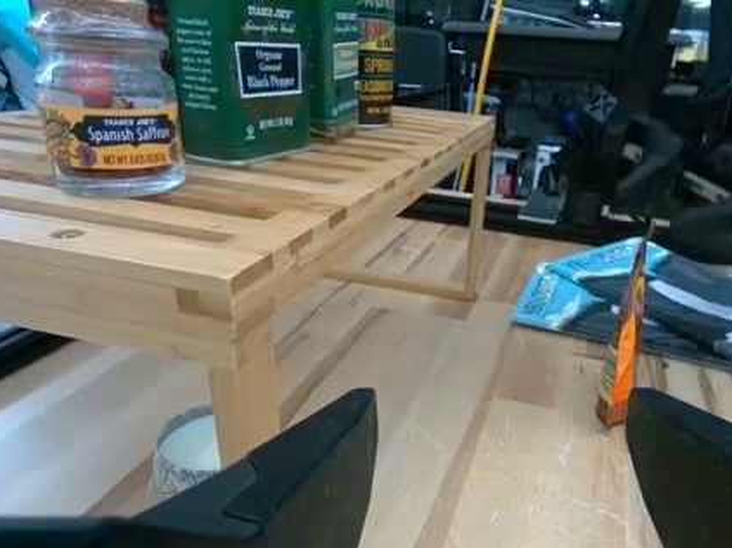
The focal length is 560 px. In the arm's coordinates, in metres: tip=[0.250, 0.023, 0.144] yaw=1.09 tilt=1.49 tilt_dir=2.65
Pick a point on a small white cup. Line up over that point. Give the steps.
Small white cup: at (189, 450)
Spot straight below the gripper: below the picture
Offset right in the picture ≈ -0.133 m
Offset up in the picture ≈ 0.149 m
Picture right, in the arm's axes = (cos(yaw), sin(yaw)) = (cos(1.09), sin(1.09)) = (0.462, 0.887)
Picture up, in the arm's axes = (-sin(yaw), cos(yaw)) = (-0.887, 0.462)
Move = offset right × picture right + offset up × picture up = -0.133 × (0.462, 0.887) + 0.149 × (-0.887, 0.462) = (-0.194, -0.049) m
Target = tip + move = (0.250, 0.023) + (-0.194, -0.049) = (0.056, -0.026) m
Distance to move = √((-0.194)² + (-0.049)²) = 0.200 m
Already lined up (within 0.02 m)? 0.200 ≥ 0.02, so no
